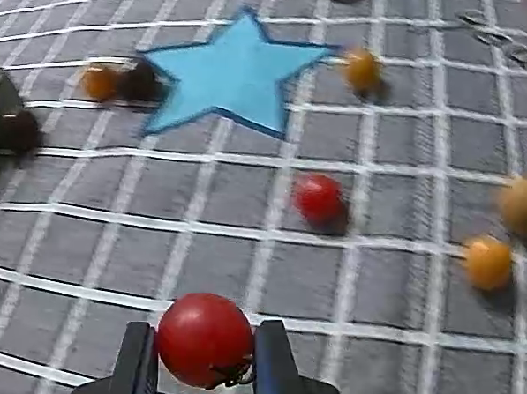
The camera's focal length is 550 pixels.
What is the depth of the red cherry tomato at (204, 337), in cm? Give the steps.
Physical size ≈ 2.1 cm
Edges: (204, 293), (204, 388)
Size in pixels = 388 − 293 = 95 px
Distance = focal length × physical size / size in pixels = 550 × 2.1 / 95 = 12.2 cm
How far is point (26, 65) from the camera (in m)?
0.388
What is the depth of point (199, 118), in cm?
30.5
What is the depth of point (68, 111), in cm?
33.9
